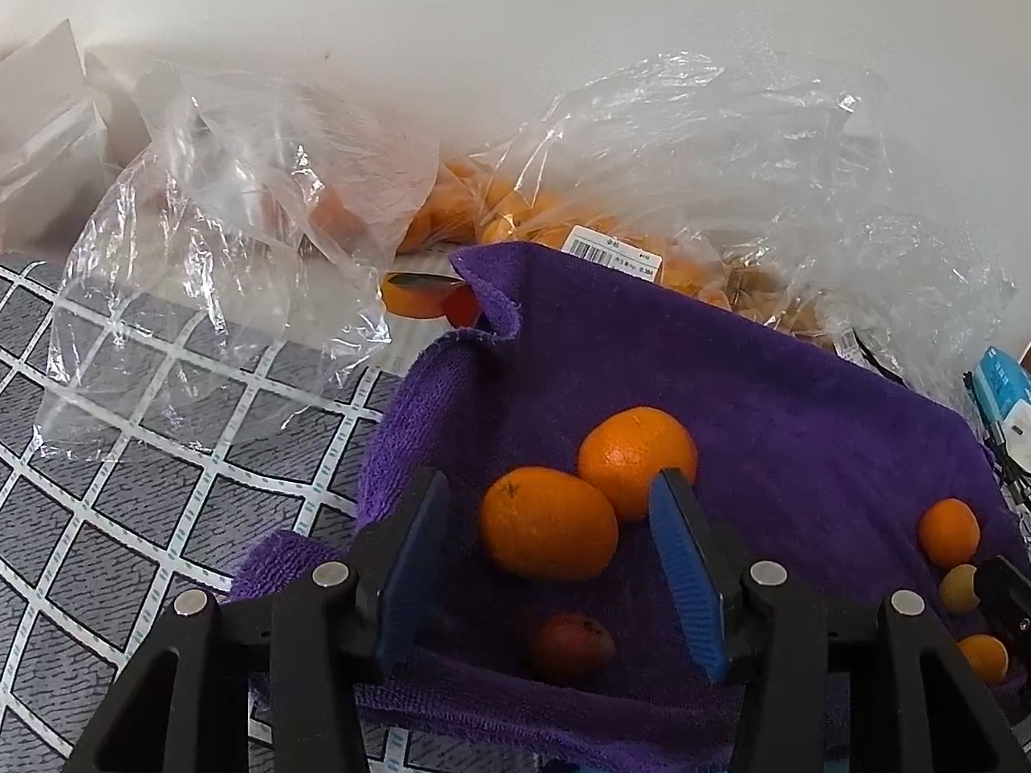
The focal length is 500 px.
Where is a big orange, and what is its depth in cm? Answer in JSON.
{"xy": [550, 525], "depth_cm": 12.6}
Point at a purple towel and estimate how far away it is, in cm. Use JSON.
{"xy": [826, 463], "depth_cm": 22.7}
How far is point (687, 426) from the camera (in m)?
0.223
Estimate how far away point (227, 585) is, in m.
0.112
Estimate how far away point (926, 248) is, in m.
0.291
